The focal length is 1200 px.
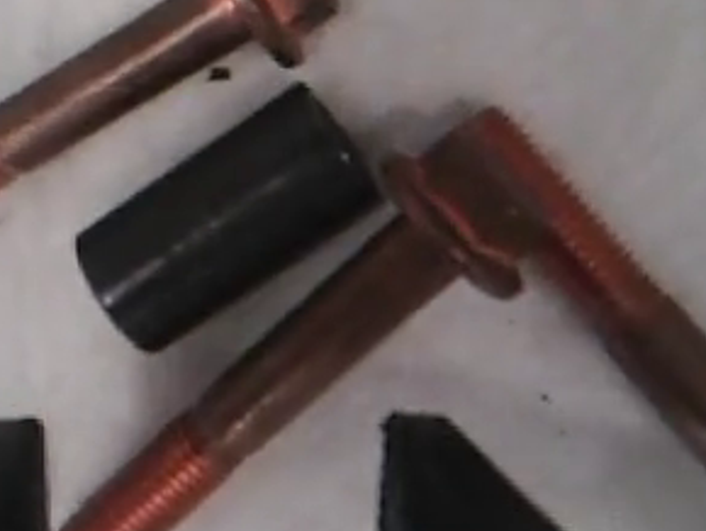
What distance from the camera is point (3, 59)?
15.8 cm

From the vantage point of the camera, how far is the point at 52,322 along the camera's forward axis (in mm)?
160

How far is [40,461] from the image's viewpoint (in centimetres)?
11.0

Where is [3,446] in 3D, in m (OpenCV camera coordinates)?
(-0.031, 0.016, 0.105)

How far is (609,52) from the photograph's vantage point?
15.2 cm

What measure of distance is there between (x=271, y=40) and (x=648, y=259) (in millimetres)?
53

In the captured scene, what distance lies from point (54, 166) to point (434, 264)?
5.4 centimetres

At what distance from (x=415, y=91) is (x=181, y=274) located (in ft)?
0.126

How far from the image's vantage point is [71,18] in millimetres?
157

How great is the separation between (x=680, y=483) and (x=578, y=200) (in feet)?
0.121

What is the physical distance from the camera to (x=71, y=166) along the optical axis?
6.22 inches

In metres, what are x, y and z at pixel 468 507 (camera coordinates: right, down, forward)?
(0.009, 0.019, 0.099)

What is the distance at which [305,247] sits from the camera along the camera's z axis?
5.66 inches

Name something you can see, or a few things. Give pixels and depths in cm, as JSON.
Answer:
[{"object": "bolt", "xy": [283, 381], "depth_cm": 14.4}, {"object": "sleeve", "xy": [227, 215], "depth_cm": 14.2}]

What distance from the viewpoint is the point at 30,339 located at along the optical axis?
0.160m
